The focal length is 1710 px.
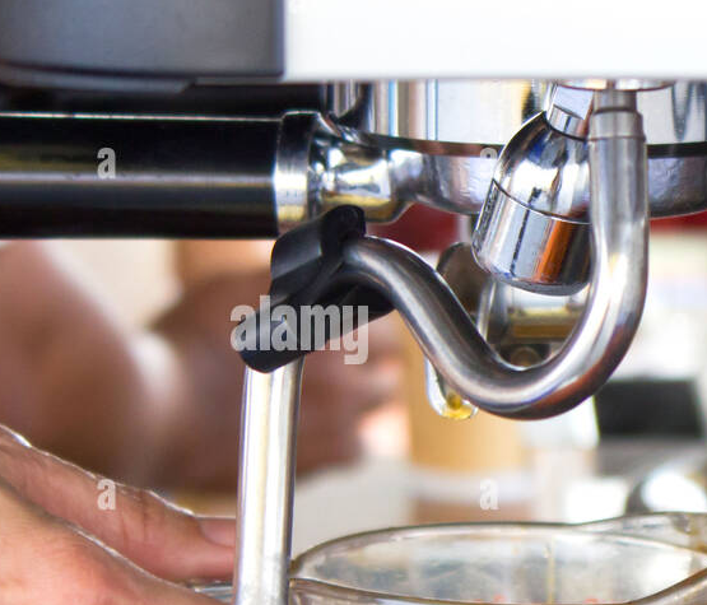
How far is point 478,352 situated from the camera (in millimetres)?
351

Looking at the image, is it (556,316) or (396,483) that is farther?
(396,483)

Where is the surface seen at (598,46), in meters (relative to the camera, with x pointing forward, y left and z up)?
(0.30, -0.04, 0.04)

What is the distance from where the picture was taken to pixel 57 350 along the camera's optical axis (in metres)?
1.02

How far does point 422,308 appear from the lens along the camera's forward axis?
36cm

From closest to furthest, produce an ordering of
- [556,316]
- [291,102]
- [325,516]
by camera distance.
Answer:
[556,316] → [291,102] → [325,516]

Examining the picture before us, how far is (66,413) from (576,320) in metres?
0.69

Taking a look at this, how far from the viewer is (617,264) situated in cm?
32

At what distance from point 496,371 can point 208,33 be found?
90mm

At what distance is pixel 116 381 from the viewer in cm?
103

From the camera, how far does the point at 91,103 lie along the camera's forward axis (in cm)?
46

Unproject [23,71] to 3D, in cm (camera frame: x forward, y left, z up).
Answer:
(32, 6, 4)

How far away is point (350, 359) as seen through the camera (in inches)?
40.1

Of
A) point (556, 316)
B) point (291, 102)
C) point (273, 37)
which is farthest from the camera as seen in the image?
point (291, 102)

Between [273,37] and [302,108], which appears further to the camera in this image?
[302,108]

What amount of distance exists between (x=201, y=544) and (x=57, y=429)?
0.58 m

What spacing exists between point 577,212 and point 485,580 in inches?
6.9

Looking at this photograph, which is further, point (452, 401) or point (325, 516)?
point (325, 516)

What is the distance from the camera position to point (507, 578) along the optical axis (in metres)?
0.50

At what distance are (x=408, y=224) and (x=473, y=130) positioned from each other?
2.55ft

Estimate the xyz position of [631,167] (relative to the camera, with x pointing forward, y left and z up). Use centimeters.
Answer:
(33, -5, 3)

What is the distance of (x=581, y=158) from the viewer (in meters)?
0.35

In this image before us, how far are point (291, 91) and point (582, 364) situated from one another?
0.17 m
